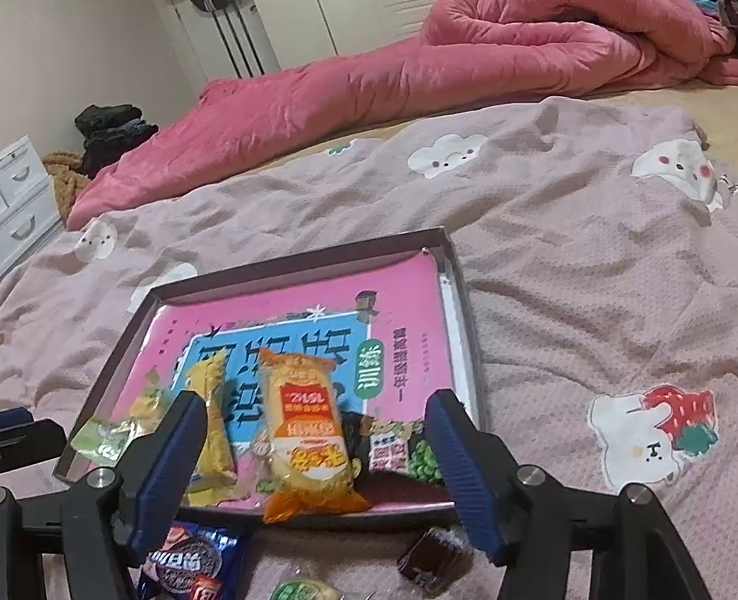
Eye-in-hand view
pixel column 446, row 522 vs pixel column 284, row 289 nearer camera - Pixel column 446, row 522.
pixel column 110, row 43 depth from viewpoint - 191.1 centimetres.
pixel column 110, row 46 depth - 191.7 centimetres.
